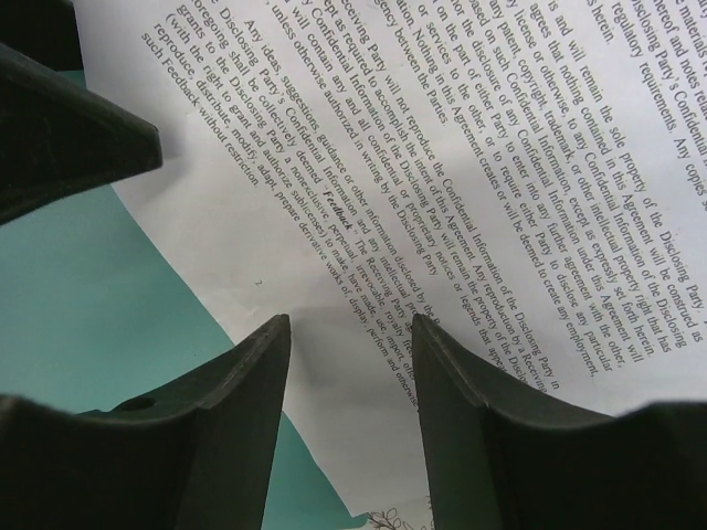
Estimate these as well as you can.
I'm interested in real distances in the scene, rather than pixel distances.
Question: I'd like to know the distance between point (x=315, y=360) and point (x=287, y=486).
Answer: Approximately 6.3 cm.

Question: Compared with point (x=254, y=226), is point (x=287, y=486) closer to the camera? Answer yes or no.
Answer: No.

Question: camera distance: point (x=234, y=83) less than point (x=426, y=349)? Answer yes or no.
Answer: No.

Question: Report the depth value at point (x=494, y=166).
Answer: Somewhere near 13.0 cm.

Question: For my depth test, please say which of point (x=210, y=472) and point (x=315, y=360) is the farther object.
Answer: That would be point (x=315, y=360).

Question: Tell me how far it is between point (x=426, y=349) and point (x=234, y=83).
Answer: They're about 10.5 cm apart.

